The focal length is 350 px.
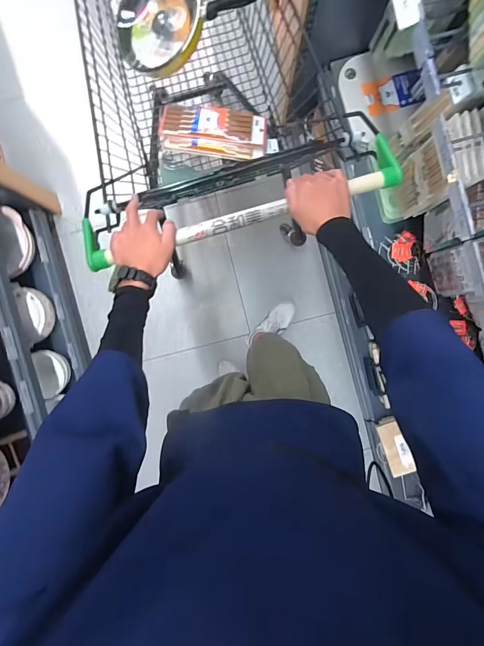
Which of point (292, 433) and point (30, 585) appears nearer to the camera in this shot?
point (30, 585)

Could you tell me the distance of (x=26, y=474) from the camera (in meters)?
0.345

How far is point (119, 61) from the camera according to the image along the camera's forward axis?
3.293 feet

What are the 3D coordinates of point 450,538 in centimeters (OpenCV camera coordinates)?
(15.2, 15.7, 25.7)

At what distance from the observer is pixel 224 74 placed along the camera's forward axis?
3.617 ft

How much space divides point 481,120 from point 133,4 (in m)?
0.992

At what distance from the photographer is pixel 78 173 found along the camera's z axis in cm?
162.5

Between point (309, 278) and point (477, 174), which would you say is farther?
point (309, 278)

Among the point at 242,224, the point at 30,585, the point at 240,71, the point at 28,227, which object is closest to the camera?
the point at 30,585

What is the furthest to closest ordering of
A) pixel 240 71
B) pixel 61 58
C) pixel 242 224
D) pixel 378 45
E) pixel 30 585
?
1. pixel 61 58
2. pixel 240 71
3. pixel 378 45
4. pixel 242 224
5. pixel 30 585

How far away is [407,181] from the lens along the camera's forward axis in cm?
88.2

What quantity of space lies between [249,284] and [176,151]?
2.157ft

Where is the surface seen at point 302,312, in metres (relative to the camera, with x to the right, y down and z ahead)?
(0.268, -0.045, 1.563)

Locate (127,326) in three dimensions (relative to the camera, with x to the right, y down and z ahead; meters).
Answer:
(-0.165, 0.005, 0.508)

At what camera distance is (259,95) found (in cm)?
110.7

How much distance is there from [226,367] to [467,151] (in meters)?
1.165

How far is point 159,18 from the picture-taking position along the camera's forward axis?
0.973 m

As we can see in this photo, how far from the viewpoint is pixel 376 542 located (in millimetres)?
285

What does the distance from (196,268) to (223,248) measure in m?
0.144

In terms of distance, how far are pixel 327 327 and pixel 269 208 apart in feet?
3.380

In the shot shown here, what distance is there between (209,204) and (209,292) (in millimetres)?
385

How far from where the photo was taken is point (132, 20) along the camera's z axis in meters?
1.038
